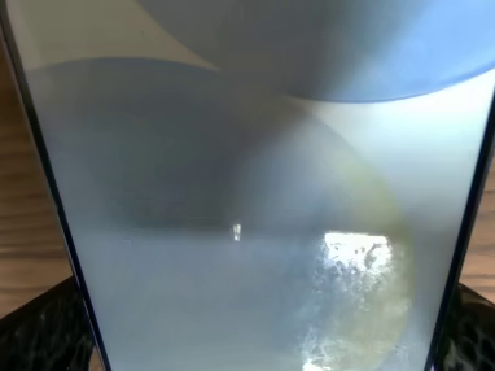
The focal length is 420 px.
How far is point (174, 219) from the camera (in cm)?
7.5
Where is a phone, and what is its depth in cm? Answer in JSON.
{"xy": [263, 78], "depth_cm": 6.3}
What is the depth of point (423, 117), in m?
0.065
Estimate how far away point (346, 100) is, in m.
0.064
